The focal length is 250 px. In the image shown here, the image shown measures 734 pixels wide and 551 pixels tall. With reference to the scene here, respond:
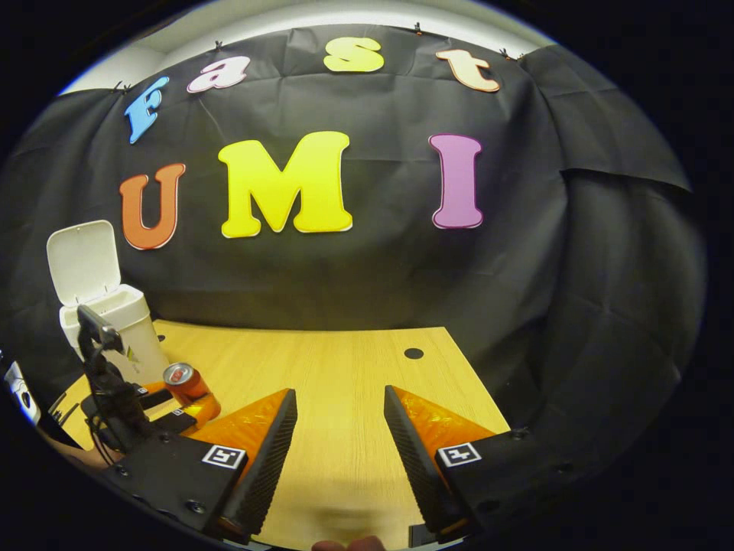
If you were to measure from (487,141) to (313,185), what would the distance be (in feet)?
1.78

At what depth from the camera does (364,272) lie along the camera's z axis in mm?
674

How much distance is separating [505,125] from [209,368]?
120.4 cm

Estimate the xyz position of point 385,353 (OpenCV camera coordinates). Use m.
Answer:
(0.057, 0.249, 0.664)

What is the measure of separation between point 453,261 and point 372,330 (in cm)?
35.7

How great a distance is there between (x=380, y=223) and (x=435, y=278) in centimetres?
24.6

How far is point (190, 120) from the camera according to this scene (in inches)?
17.55

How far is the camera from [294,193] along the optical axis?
576 millimetres

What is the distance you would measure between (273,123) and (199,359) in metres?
0.78

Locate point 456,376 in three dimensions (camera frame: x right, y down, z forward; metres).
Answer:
(0.238, 0.292, 0.556)

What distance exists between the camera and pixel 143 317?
31.3 cm

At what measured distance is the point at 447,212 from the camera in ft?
2.04

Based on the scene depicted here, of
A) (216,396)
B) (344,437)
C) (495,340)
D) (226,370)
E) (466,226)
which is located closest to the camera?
(344,437)

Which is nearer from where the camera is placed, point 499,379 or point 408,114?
point 408,114

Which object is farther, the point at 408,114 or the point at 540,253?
the point at 540,253

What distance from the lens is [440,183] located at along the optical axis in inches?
23.46

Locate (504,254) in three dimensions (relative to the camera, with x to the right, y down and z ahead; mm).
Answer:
(433, -77, 681)

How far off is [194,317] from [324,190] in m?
0.64

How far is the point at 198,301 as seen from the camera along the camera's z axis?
0.65 m

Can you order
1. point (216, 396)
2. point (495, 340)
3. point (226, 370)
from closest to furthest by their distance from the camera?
point (216, 396) → point (226, 370) → point (495, 340)

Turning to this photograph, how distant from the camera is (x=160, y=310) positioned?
649mm

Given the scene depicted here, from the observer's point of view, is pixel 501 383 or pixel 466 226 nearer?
pixel 466 226

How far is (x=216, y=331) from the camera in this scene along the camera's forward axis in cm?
68.6
